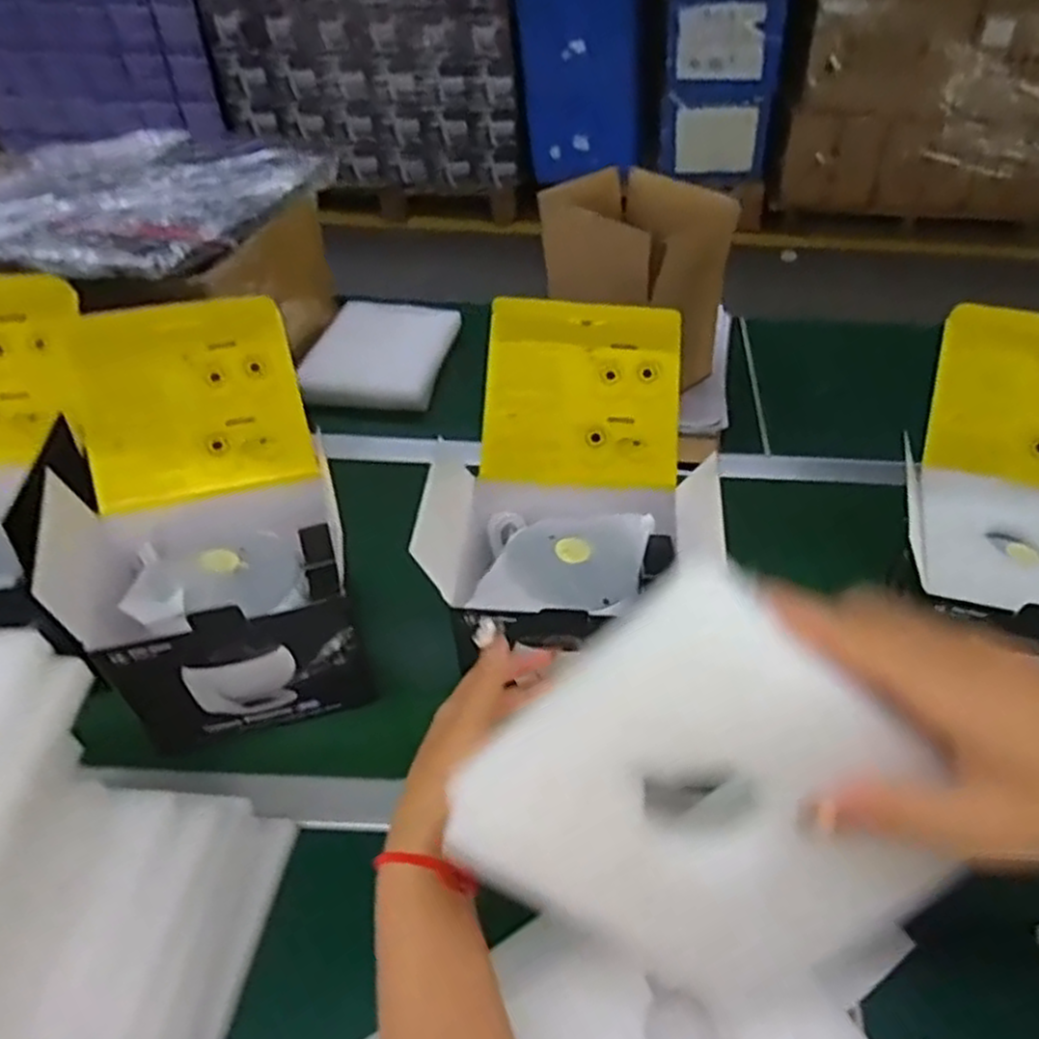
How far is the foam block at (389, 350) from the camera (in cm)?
95.6
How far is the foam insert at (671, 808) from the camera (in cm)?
28.9
